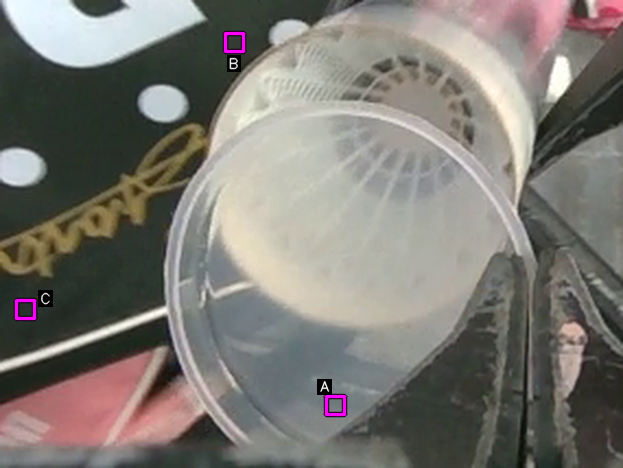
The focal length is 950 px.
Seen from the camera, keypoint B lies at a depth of 47.0cm.
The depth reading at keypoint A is 18.7cm.
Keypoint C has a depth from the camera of 39.7cm.
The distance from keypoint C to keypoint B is 15.6cm.
